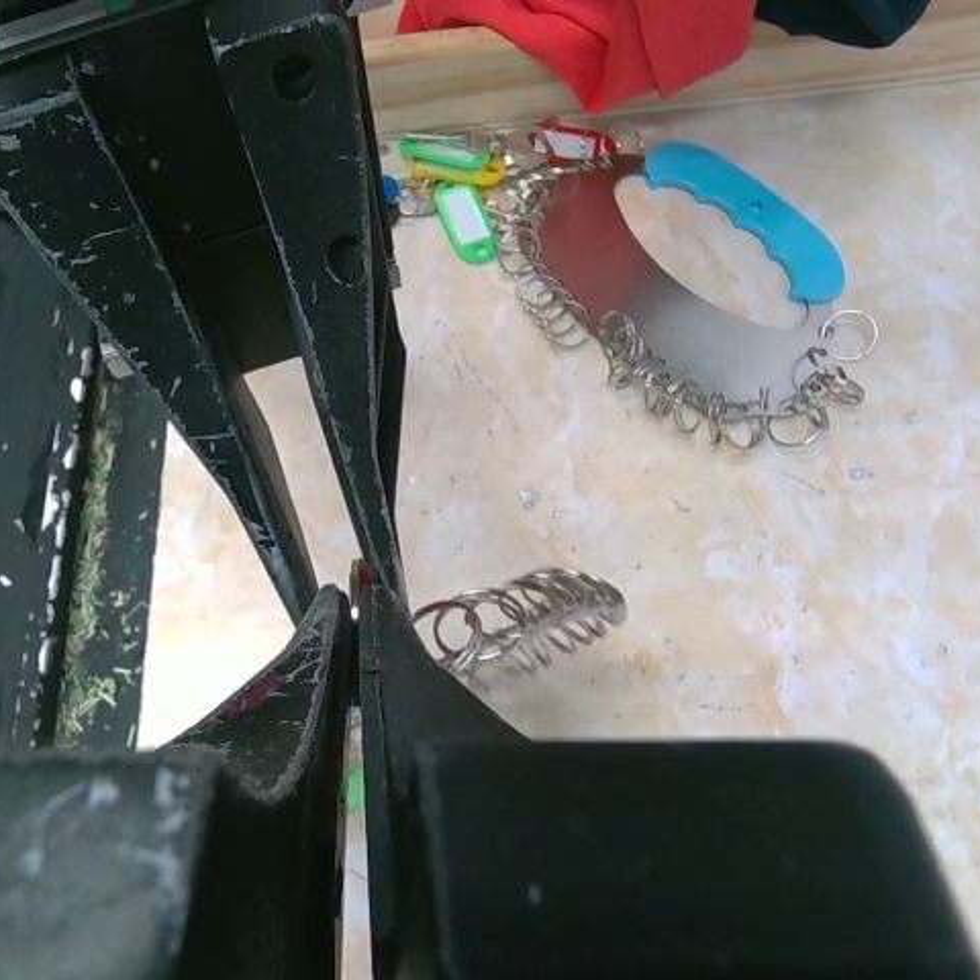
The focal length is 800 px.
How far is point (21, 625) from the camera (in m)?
0.342
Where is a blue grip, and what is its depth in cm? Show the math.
Position in the image: (691, 168)
Opposite edges: (658, 145), (840, 290)
Span in the image = √((840 - 658)² + (290 - 145)²) = 233 px
Physical span ≈ 11.5 cm
Depth = focal length · physical span / span in the image = 800 · 11.5 / 233 = 39.5 cm
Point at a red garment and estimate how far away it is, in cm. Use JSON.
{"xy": [617, 50], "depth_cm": 34.7}
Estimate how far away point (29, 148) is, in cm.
12.6
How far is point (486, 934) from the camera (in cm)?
3.1
